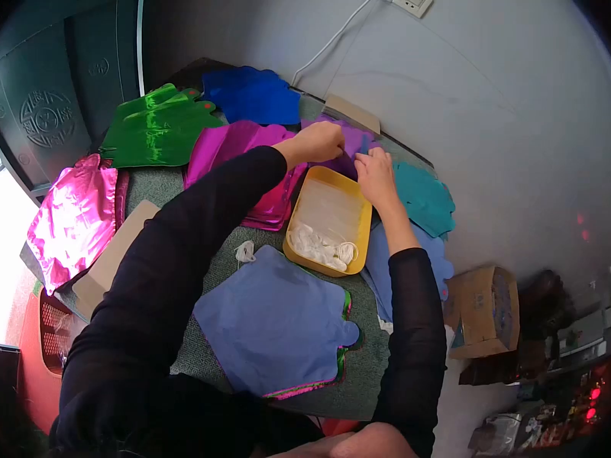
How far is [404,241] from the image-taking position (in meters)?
0.342

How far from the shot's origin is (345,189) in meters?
0.440

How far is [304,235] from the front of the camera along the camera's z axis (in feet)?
1.274

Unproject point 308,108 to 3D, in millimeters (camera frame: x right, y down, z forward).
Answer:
(10, -345, 611)

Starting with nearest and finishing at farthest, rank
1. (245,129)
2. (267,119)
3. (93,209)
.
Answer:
(93,209), (245,129), (267,119)

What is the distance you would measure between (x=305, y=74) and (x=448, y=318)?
1473 mm

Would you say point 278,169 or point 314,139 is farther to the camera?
point 314,139

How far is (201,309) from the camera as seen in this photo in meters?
0.311

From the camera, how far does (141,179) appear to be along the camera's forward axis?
0.355 meters

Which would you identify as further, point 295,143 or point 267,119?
point 267,119

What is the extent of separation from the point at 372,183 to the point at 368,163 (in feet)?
0.133

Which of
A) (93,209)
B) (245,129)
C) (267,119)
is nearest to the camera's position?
(93,209)

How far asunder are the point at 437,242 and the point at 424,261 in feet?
0.730

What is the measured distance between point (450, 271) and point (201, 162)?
22.81 inches

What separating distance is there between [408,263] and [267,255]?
22.4cm

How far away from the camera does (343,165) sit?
1.655ft

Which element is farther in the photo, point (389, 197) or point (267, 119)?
point (267, 119)

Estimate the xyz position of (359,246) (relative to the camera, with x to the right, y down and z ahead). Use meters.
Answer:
(0.096, 0.030, 0.409)

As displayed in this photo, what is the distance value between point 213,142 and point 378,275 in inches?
16.21

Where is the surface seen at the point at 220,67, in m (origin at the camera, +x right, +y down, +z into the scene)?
(-0.258, -0.508, 0.570)

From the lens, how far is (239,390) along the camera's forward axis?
0.891 feet

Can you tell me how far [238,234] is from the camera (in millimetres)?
385

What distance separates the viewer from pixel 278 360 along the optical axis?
0.314 metres
